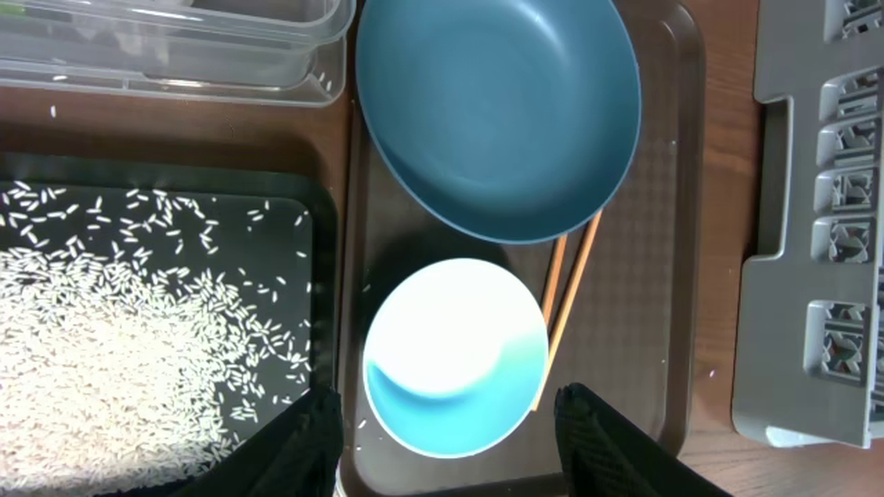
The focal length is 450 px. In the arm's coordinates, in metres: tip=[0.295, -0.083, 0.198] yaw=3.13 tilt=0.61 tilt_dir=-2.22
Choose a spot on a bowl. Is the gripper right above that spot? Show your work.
Bowl: at (456, 343)
Spot straight below the gripper: (320, 308)
Error right in the picture ≈ 0.093 m
Error up in the picture ≈ -0.027 m
Picture right, in the arm's axes = (cos(yaw), sin(yaw)) = (cos(3.13), sin(3.13)) = (-1.000, 0.012)
Picture up, in the arm's axes = (-sin(yaw), cos(yaw)) = (-0.012, -1.000)
Move = error right × picture right + error up × picture up = 0.093 × (-1.000, 0.012) + (-0.027) × (-0.012, -1.000) = (-0.093, 0.028) m
New position = tip + move = (0.295, -0.083) + (-0.093, 0.028) = (0.202, -0.055) m
Distance to move = √((-0.093)² + 0.028²) = 0.097 m
Lined up (within 0.02 m)? 0.097 ≥ 0.02, so no
